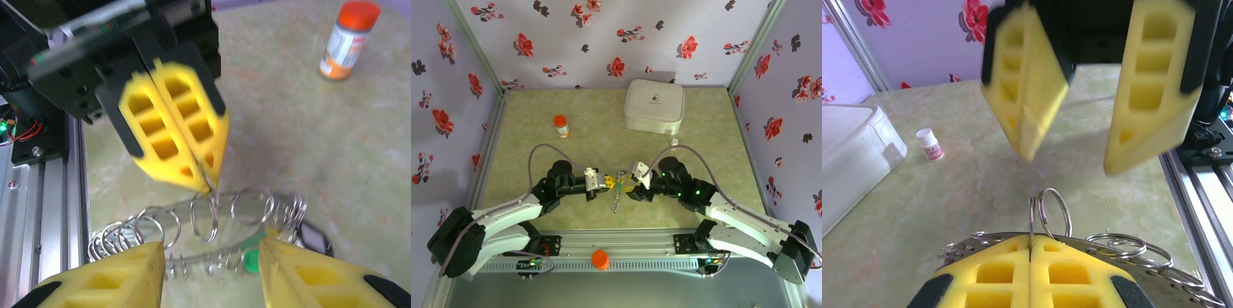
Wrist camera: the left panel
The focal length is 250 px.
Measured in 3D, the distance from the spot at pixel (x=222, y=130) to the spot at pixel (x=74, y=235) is 24cm.
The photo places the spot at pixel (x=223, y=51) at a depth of 49cm.
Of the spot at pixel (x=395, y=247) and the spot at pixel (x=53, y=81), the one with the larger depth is the spot at pixel (x=395, y=247).
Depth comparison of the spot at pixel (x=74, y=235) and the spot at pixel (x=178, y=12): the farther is the spot at pixel (x=74, y=235).
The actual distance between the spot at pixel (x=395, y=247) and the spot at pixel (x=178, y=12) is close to 30cm.
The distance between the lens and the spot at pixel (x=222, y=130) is 12cm.
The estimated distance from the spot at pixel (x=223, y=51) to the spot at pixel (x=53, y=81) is 42cm.
